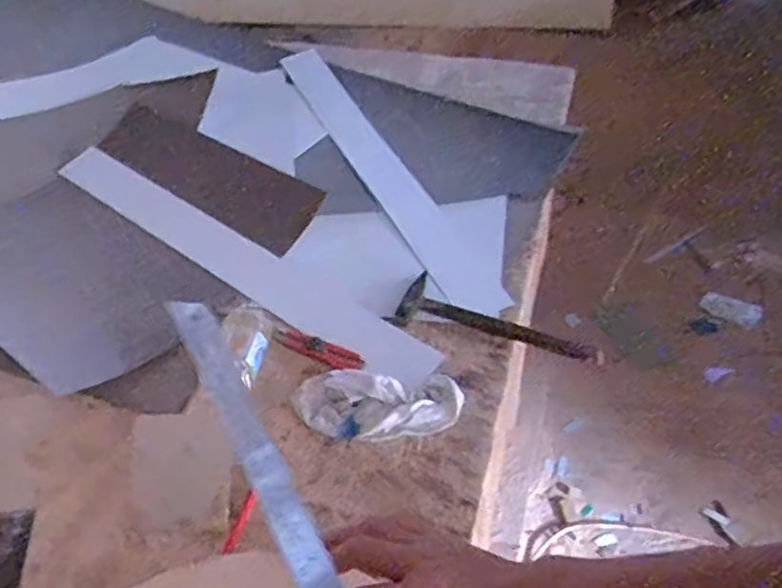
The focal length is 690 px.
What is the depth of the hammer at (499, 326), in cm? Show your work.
Opposite edges: (382, 317), (603, 359)
True size across the line of sight ≈ 31.0 cm
Apparent size = √((603 - 382)² + (359 - 317)²) = 225 px
Depth = focal length · true size / apparent size = 690 · 31.0 / 225 = 95.1 cm
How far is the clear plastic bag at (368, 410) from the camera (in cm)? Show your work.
Opposite edges: (291, 401), (462, 410)
True size across the line of sight ≈ 21.6 cm
Apparent size = √((462 - 291)² + (410 - 401)²) = 171 px
Depth = focal length · true size / apparent size = 690 · 21.6 / 171 = 87.2 cm
